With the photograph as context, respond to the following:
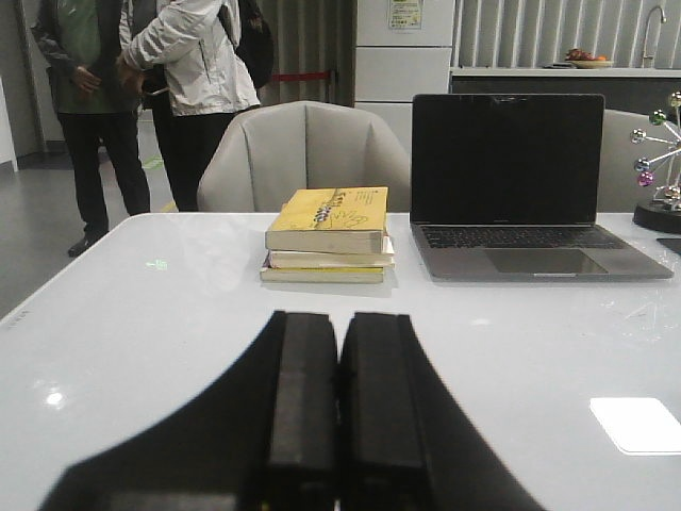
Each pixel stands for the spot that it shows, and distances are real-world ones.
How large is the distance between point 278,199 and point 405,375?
113.3 cm

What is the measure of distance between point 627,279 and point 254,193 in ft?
2.545

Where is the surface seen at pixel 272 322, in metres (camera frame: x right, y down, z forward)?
(-0.015, 0.019, 0.111)

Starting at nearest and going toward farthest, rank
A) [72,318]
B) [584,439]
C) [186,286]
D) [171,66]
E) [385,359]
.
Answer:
1. [385,359]
2. [584,439]
3. [72,318]
4. [186,286]
5. [171,66]

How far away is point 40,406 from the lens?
0.426 meters

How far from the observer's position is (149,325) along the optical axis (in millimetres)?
555

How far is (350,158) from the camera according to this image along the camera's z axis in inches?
47.41

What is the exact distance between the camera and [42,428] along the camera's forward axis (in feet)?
1.315

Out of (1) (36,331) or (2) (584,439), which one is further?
(1) (36,331)

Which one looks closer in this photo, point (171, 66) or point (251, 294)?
point (251, 294)

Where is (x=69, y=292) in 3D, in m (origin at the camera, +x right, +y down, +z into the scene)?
(-0.326, 0.072, 0.631)

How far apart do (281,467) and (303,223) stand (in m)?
0.608

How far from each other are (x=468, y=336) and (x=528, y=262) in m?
0.211

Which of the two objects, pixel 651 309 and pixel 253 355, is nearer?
pixel 253 355

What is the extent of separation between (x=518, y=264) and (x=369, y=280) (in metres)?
0.202

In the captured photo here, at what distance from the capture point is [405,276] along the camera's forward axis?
67.5 cm

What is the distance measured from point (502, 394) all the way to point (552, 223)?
19.19 inches

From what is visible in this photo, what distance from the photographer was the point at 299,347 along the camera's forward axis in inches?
3.97

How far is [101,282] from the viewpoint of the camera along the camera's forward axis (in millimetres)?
658

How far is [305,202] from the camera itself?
30.41 inches

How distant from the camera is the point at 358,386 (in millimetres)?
86

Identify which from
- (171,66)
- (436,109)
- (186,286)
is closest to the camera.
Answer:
(186,286)

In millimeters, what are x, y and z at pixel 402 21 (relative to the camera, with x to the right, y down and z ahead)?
(378, -1297, 3240)
